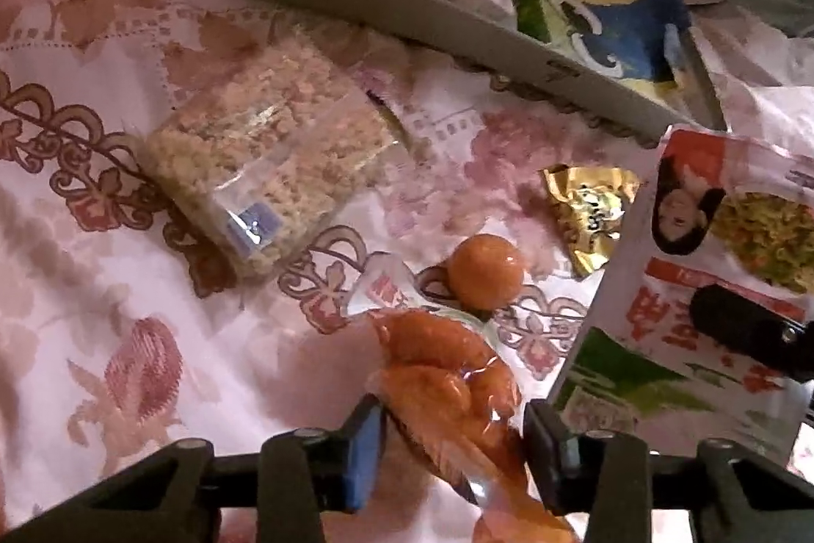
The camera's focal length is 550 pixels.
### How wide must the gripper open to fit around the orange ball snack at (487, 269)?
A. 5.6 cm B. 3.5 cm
B. 3.5 cm

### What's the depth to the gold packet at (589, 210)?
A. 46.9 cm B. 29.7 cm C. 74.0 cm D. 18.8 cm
B. 29.7 cm

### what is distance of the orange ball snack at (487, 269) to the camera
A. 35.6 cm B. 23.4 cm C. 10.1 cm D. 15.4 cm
B. 23.4 cm

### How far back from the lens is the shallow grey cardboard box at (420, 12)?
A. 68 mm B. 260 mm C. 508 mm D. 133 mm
B. 260 mm

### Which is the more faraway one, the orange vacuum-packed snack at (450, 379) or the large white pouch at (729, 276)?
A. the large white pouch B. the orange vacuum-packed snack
A. the large white pouch

